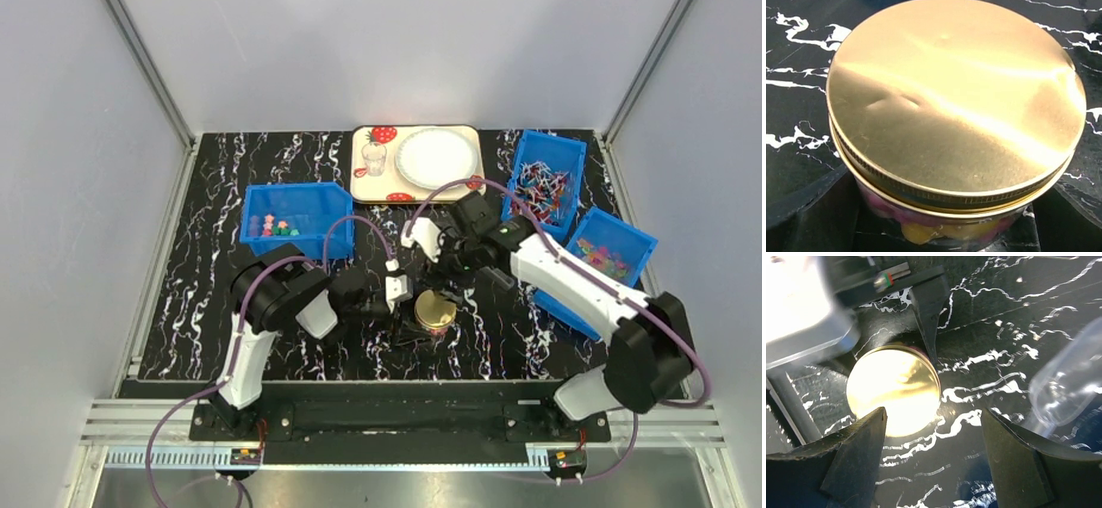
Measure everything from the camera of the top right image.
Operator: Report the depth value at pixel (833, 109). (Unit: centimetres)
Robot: 9.2 cm.
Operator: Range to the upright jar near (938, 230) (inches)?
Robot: 4.1 in.
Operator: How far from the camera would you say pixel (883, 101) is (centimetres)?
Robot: 9.3 cm.
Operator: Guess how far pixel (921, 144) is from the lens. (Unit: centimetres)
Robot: 8.7 cm.
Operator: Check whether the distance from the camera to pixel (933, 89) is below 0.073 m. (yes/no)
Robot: No.
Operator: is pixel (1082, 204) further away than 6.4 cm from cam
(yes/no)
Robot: Yes.
